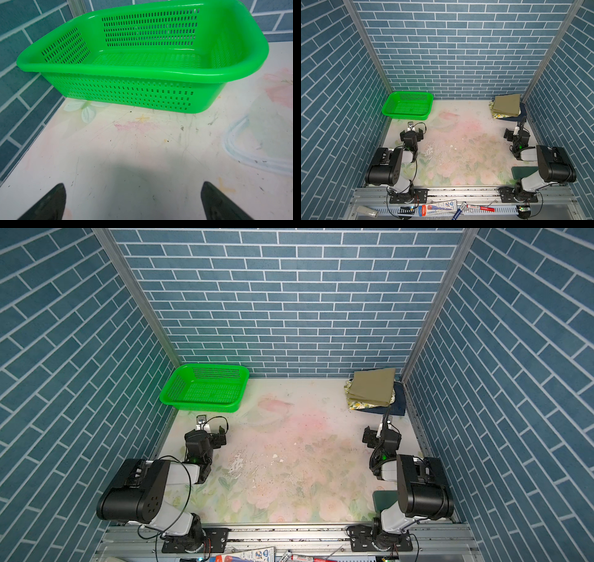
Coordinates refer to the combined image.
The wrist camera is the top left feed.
**Question:** Would the perforated green plastic basket at (132, 72) make it through a 800 mm-wide passage? Return a boolean.
**Answer:** True

